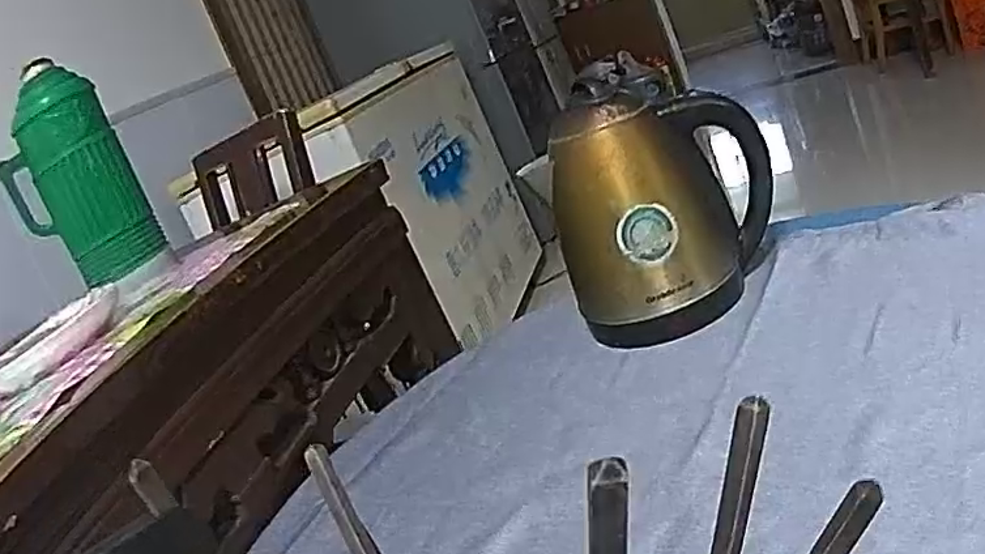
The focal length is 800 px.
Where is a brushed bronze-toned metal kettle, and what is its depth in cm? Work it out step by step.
Position in the image: (659, 254)
Edge pixels: (643, 95), (691, 331)
Span in pixels = √((691 − 643)² + (331 − 95)²) = 241 px
True span ≈ 21.3 cm
Distance = focal length × true span ÷ span in pixels = 800 × 21.3 ÷ 241 = 70.7 cm
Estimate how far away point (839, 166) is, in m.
2.838
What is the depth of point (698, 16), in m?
4.685
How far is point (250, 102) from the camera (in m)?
2.437
